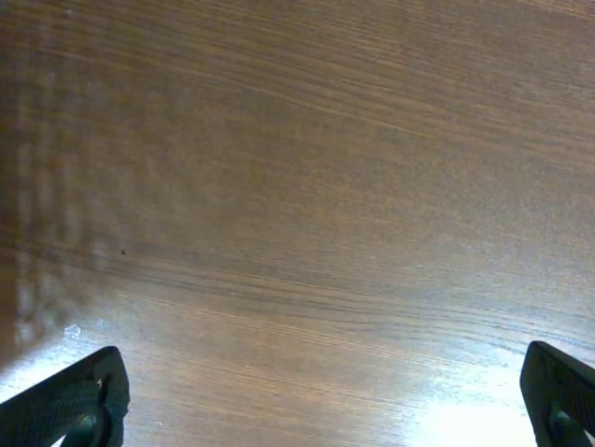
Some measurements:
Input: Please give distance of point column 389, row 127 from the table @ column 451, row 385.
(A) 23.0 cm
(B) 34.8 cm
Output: (A) 23.0 cm
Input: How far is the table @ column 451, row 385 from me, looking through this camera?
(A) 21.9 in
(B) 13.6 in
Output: (B) 13.6 in
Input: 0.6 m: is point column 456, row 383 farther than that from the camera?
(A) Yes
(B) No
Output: (B) No
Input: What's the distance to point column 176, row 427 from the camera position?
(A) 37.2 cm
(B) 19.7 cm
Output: (A) 37.2 cm
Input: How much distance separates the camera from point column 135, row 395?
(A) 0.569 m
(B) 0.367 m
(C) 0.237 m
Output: (B) 0.367 m
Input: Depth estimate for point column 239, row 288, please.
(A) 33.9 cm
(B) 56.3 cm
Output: (A) 33.9 cm
